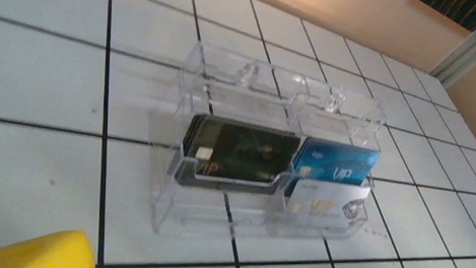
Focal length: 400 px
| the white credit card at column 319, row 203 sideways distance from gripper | right: 28 millimetres |
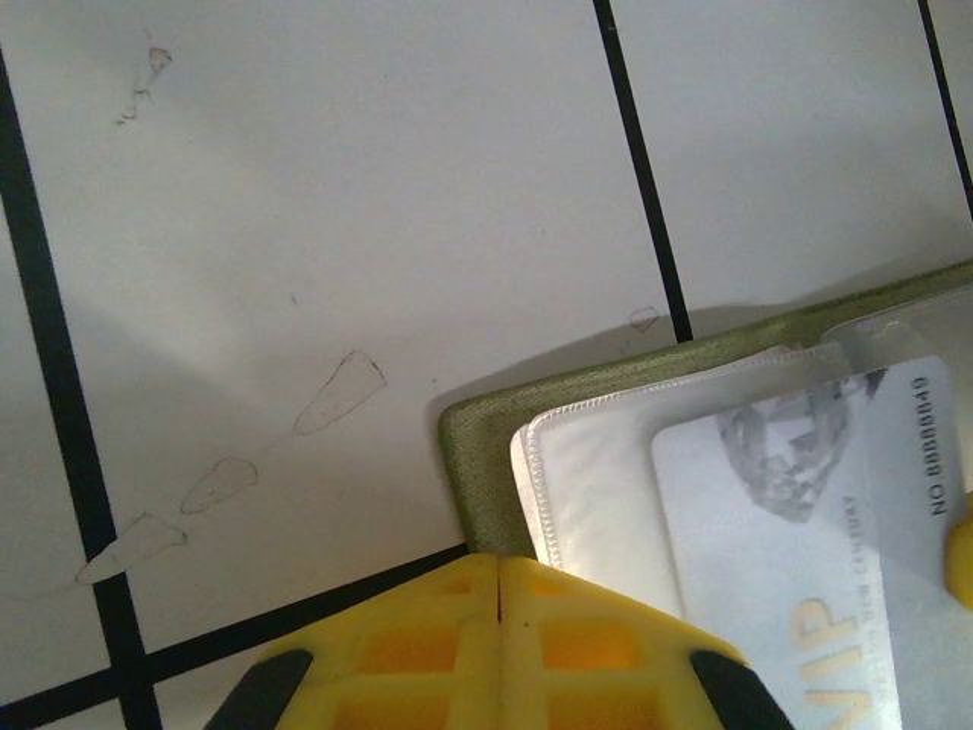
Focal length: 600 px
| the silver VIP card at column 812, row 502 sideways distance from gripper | right: 56 millimetres |
